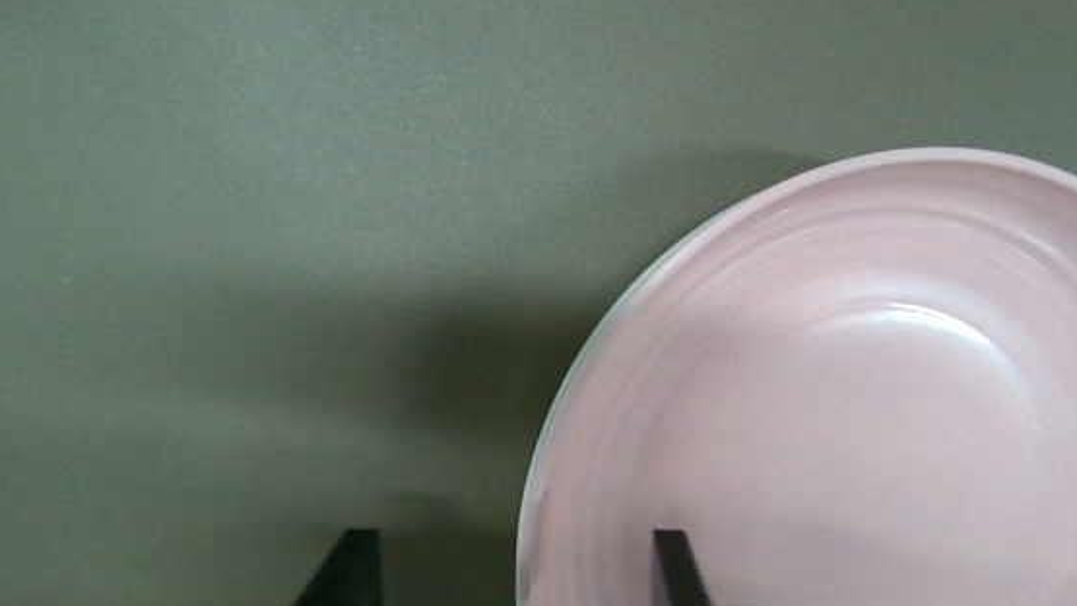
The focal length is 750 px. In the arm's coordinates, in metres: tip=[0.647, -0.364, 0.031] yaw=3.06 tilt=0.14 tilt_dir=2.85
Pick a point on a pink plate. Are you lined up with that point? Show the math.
Pink plate: pixel (889, 381)
Where the gripper would land: (504, 500)
Error right in the image ~ 0.105 m
Error up in the image ~ 0.029 m
Image right, in the arm's axes = (cos(yaw), sin(yaw)) = (cos(3.06), sin(3.06)) = (-0.997, 0.082)
Image up, in the arm's axes = (-sin(yaw), cos(yaw)) = (-0.082, -0.997)
Move = error right * image right + error up * image up = 0.105 * (-0.997, 0.082) + 0.029 * (-0.082, -0.997) = (-0.107, -0.020) m
Goal = tip + move = (0.647, -0.364) + (-0.107, -0.020) = (0.540, -0.384) m
Length of the move = sqrt((-0.107)**2 + (-0.020)**2) = 0.109 m
Lined up (within 0.02 m)? 0.109 >= 0.02, so no
